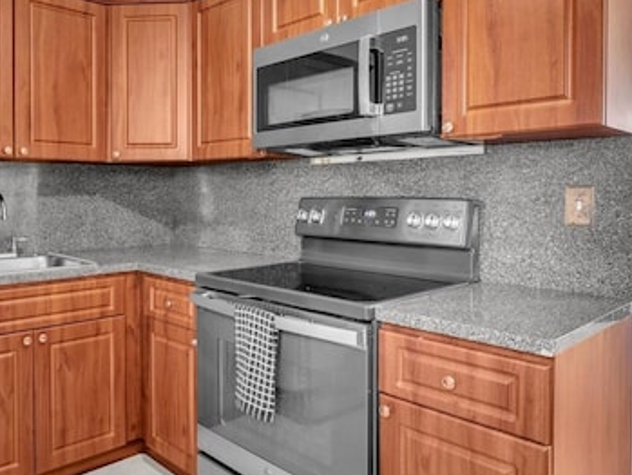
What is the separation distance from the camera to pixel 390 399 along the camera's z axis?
1.62 meters

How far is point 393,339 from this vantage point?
1606 mm

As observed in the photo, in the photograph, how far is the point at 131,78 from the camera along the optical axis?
2708mm

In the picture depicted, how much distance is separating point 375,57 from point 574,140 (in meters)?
0.66

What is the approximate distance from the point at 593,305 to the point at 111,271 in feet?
5.78

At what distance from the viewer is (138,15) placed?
269 cm

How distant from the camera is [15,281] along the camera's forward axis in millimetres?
2084

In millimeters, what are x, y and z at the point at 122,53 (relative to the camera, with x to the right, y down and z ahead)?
(-957, -908, 2688)

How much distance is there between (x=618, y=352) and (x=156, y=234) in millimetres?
2347

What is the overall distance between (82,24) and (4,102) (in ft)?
1.84

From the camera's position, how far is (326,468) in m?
1.74

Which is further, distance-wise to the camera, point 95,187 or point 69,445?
point 95,187

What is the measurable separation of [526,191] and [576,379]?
0.73 meters

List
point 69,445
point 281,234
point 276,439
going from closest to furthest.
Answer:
point 276,439
point 69,445
point 281,234

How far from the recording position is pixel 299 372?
1780mm

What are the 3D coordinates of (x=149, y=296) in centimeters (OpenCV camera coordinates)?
(-74, 26, 246)

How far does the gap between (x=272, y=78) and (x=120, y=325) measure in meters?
1.25

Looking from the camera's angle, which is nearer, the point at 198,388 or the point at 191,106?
the point at 198,388

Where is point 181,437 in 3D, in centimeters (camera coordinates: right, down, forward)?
(-56, 83, 236)

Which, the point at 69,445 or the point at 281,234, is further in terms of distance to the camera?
the point at 281,234

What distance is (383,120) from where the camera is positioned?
1914 mm

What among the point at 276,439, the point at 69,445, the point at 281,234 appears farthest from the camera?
the point at 281,234

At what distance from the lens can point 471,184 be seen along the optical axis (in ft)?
6.99
